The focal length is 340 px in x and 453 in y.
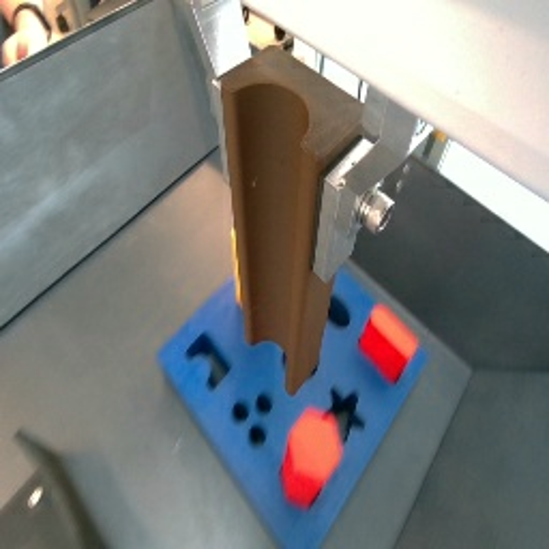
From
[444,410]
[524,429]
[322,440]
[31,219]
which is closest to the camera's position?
[322,440]

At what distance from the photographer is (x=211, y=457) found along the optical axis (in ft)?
1.28

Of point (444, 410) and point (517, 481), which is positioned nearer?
point (517, 481)

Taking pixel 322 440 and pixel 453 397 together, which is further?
pixel 453 397

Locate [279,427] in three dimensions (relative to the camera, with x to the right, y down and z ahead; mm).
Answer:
(12, 123, 357)

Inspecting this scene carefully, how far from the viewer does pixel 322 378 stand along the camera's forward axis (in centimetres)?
38.1

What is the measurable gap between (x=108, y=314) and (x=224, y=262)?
172 millimetres

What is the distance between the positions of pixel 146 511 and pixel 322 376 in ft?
0.73

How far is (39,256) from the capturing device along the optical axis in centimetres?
47.2

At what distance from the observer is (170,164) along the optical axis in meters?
0.57

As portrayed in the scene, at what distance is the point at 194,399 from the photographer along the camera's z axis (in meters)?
0.37

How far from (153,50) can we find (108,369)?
0.39 meters

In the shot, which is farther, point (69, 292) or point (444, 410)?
point (69, 292)

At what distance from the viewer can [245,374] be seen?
0.38 meters

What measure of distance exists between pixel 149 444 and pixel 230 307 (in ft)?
0.51

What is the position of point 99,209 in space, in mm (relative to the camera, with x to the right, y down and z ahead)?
(-260, -75, 512)

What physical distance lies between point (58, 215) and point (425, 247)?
1.682ft

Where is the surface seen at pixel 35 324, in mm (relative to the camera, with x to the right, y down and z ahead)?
(-321, 52, 457)

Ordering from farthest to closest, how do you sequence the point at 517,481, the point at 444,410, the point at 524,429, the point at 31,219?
the point at 31,219 → the point at 444,410 → the point at 524,429 → the point at 517,481

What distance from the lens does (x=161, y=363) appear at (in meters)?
0.39

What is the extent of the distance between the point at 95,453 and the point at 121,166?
1.052 ft

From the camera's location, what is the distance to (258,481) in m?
0.33

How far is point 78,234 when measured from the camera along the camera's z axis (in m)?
0.50
